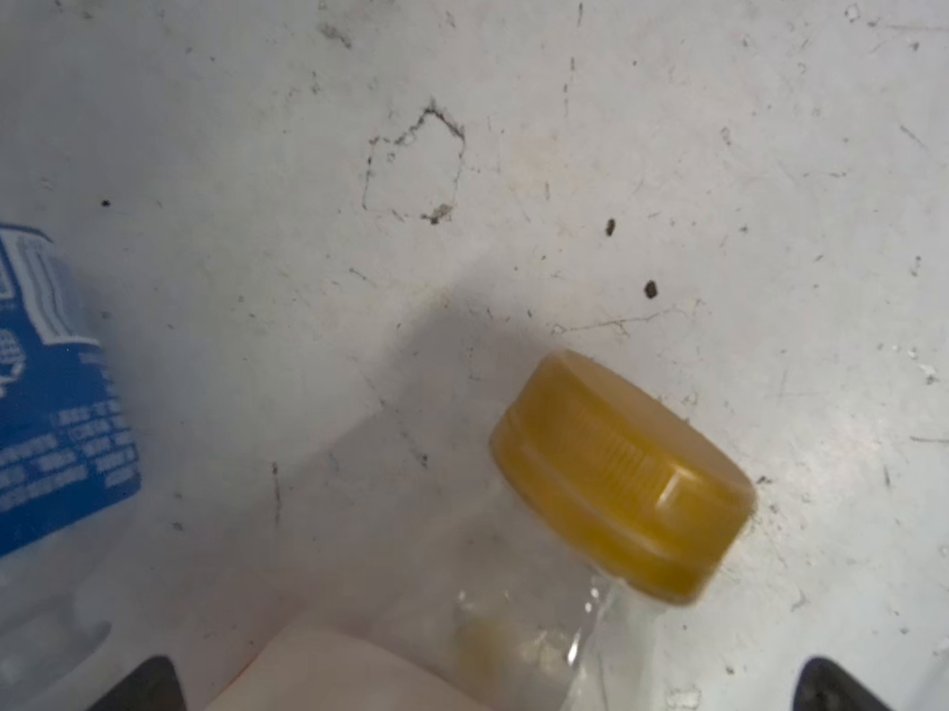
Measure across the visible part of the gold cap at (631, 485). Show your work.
Real size ≈ 3.6 cm
Edges: (516, 401), (724, 553)
Size in the image = √((724 − 516)² + (553 − 401)²) = 258 px
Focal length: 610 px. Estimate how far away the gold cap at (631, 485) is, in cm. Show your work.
Distance = focal length × real size ÷ size in the image = 610 × 3.6 ÷ 258 = 8.5 cm
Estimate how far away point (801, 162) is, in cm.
12.7
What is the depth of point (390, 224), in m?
0.129
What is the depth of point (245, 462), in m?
0.132
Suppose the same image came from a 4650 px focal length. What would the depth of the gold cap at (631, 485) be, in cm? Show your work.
Distance = focal length × real size ÷ size in the image = 4650 × 3.6 ÷ 258 = 64.9 cm
